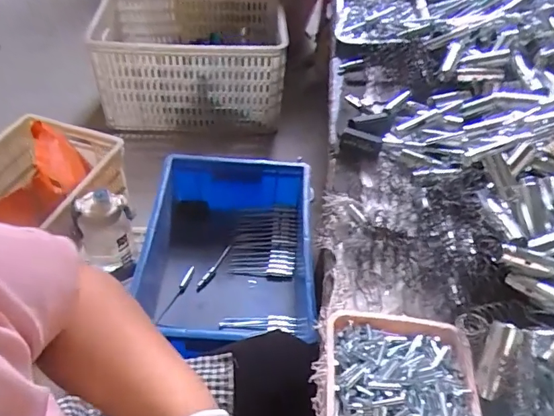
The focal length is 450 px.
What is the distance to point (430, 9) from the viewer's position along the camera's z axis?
3.225ft

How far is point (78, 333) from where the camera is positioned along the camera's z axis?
0.339 meters

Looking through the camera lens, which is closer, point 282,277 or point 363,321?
point 363,321

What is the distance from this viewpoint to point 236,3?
160.6 centimetres

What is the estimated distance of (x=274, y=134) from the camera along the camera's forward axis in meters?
1.536

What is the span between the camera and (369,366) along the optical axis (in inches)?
17.18

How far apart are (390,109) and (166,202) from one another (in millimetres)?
486

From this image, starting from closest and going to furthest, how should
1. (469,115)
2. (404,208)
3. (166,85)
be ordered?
(404,208) < (469,115) < (166,85)

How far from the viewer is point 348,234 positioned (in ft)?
1.905

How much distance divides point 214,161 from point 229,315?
1.024 ft

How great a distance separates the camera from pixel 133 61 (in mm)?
1471

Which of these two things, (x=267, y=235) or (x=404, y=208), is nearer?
(x=404, y=208)

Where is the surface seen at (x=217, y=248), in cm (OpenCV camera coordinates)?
(-12.6, 8.5, 94.8)

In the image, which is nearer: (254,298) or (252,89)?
(254,298)

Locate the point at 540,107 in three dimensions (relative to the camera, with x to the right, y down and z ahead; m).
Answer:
(0.365, -0.140, 0.641)

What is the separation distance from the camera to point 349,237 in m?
0.579

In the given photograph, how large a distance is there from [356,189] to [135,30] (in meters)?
1.413

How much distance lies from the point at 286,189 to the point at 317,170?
622mm

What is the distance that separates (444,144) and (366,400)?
42.0 cm

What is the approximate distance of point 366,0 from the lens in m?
1.004

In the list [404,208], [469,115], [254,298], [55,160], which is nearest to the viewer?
[404,208]

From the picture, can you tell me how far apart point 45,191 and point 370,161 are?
2.414 ft

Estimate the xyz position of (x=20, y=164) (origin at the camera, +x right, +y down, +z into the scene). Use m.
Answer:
(-0.648, -0.110, 1.116)
